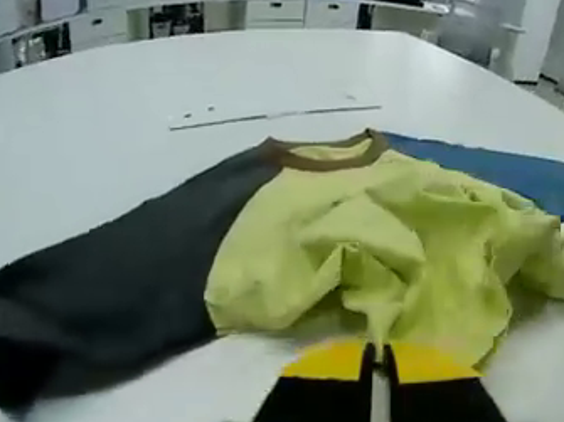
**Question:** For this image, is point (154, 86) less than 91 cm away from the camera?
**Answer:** Yes

